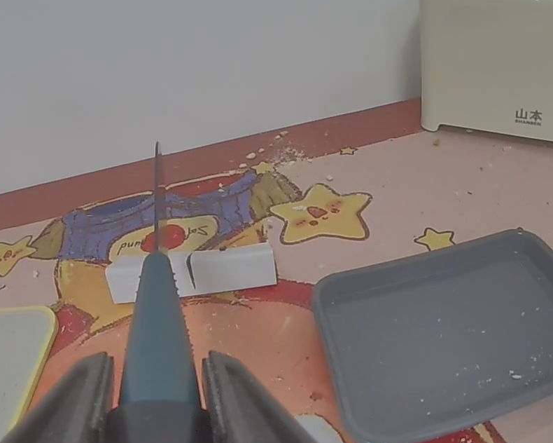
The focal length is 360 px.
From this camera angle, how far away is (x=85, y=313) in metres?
0.234

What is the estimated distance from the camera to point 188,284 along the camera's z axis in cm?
23.7

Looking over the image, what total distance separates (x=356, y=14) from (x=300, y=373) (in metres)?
0.392

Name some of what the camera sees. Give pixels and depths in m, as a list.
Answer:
- grey plate [386,378]: 0.180 m

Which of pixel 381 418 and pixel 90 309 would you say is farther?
pixel 90 309

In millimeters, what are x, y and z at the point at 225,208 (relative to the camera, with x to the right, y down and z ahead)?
(-46, -11, 328)

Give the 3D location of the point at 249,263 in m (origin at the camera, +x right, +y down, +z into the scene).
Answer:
(-0.017, 0.027, 0.236)

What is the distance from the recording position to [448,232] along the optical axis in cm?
27.0

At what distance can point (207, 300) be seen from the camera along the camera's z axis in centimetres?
24.1

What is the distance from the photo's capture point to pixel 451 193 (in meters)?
0.306

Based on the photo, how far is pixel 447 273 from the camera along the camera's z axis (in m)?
0.229

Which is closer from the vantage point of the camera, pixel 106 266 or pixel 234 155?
pixel 106 266

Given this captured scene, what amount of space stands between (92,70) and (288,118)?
0.252 meters

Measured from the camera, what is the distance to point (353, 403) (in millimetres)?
170

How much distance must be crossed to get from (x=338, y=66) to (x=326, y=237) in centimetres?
25.2

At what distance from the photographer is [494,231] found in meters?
0.263

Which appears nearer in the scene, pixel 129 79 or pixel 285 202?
pixel 285 202

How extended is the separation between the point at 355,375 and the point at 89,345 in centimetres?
16.0
